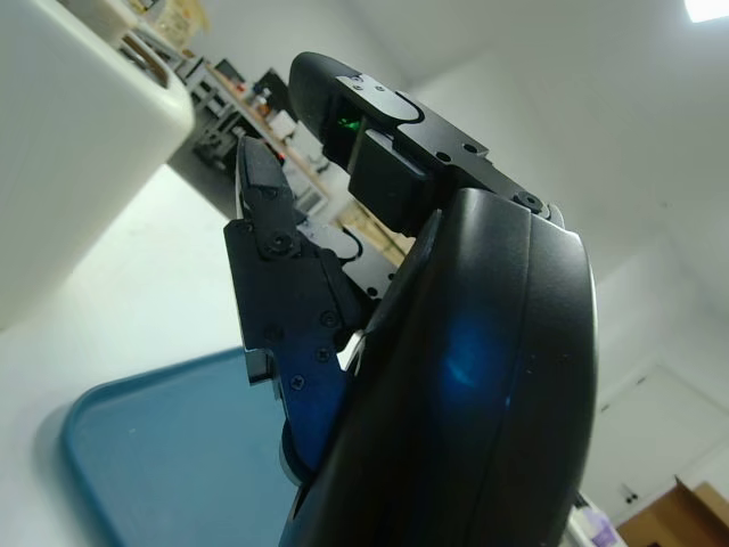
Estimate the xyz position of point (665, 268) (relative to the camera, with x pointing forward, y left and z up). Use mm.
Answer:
(3312, -3082, -8)

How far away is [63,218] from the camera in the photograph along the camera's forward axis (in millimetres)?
159

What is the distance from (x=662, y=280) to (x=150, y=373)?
14.666 ft

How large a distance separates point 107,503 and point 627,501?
12.846 ft

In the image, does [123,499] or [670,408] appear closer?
[123,499]

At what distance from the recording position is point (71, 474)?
0.164m

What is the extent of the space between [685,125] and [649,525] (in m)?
2.911

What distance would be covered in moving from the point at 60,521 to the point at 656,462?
4037mm

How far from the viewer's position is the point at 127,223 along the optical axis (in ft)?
1.200

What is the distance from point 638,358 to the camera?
349.5 centimetres

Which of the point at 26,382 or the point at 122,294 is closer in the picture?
the point at 26,382

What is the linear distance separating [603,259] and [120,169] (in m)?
4.248

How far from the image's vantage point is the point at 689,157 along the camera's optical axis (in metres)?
2.455

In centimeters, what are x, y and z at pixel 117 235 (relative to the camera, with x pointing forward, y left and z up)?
(34.0, 23.4, 3.2)

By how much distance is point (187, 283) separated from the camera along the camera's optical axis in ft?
1.213

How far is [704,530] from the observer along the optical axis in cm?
216.1

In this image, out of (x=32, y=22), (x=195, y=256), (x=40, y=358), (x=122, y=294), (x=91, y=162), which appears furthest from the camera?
(x=195, y=256)

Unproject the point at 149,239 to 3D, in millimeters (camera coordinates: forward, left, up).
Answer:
(377, 224, 31)

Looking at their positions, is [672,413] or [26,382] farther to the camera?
[672,413]

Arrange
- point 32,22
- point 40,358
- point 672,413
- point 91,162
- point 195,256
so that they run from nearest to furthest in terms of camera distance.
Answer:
point 32,22 → point 91,162 → point 40,358 → point 195,256 → point 672,413

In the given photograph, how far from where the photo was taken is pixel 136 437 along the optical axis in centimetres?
20.2

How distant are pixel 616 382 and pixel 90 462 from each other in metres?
4.555

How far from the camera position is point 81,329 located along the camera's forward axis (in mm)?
229
